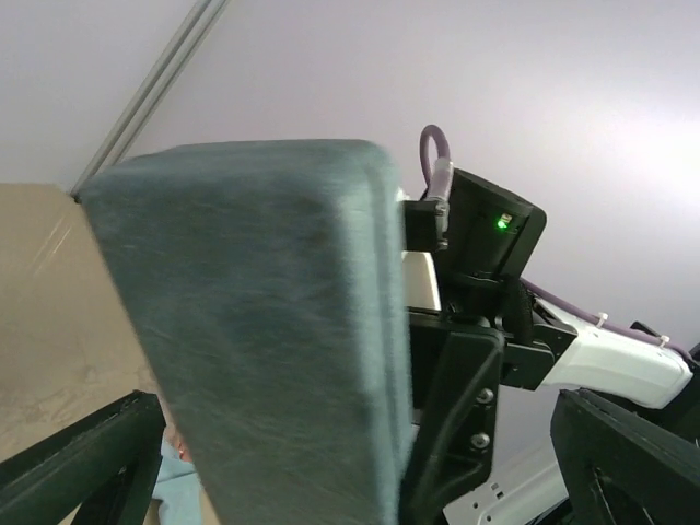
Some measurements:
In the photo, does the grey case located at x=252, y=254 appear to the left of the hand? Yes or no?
Yes.

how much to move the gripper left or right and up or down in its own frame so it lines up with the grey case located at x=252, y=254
21 mm left, 36 mm up.

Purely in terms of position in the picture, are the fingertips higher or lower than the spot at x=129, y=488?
Higher.

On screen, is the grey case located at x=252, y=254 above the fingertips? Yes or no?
Yes.

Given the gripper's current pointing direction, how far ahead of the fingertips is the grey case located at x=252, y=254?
Roughly 7 mm.

